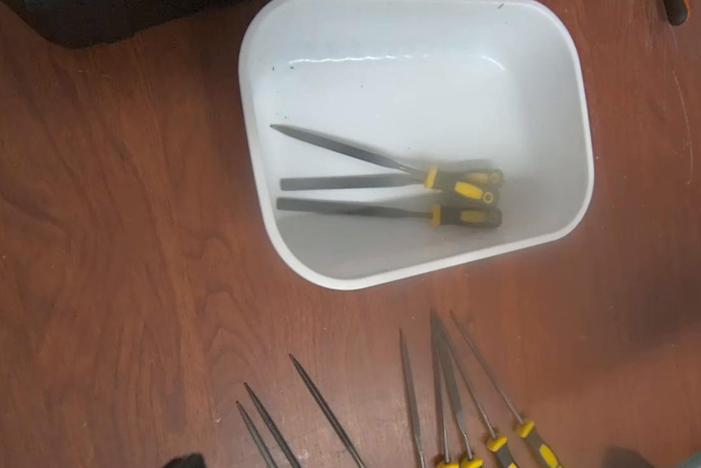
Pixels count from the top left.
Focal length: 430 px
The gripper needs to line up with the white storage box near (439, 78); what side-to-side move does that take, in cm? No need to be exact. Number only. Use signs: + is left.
-3

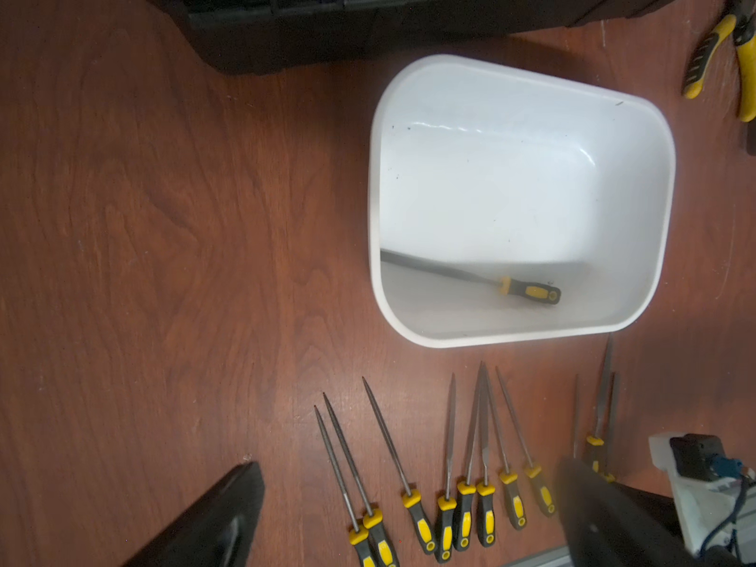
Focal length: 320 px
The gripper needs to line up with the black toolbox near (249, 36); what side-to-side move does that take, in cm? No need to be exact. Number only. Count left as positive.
8

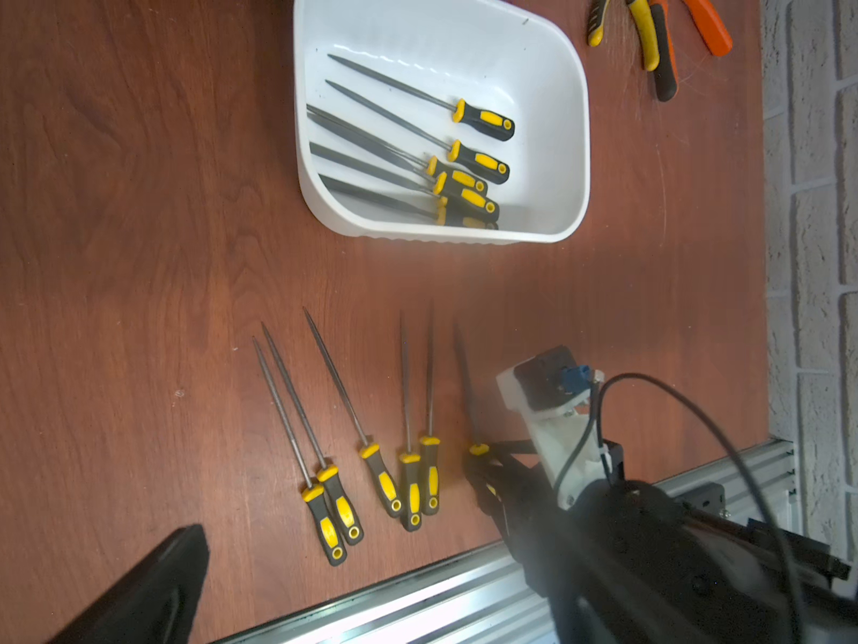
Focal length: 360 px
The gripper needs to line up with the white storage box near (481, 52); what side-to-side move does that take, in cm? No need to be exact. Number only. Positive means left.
-9

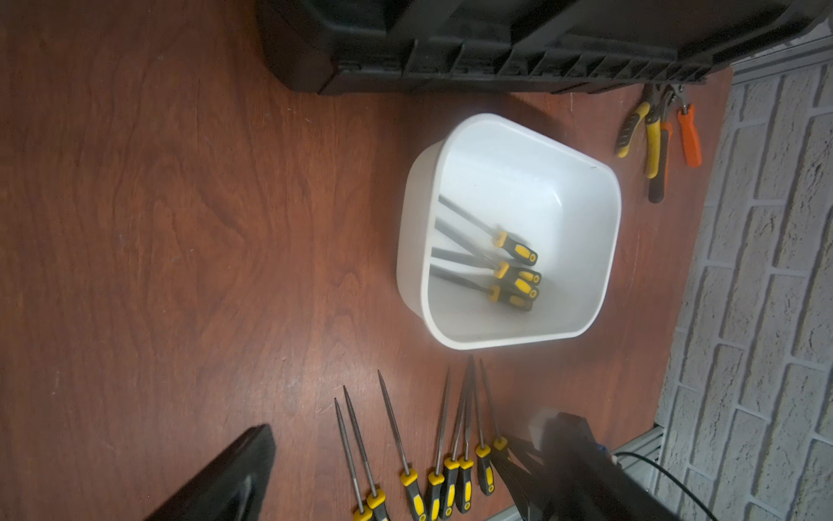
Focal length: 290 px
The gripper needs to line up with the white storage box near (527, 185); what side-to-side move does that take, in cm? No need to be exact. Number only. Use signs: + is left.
-13

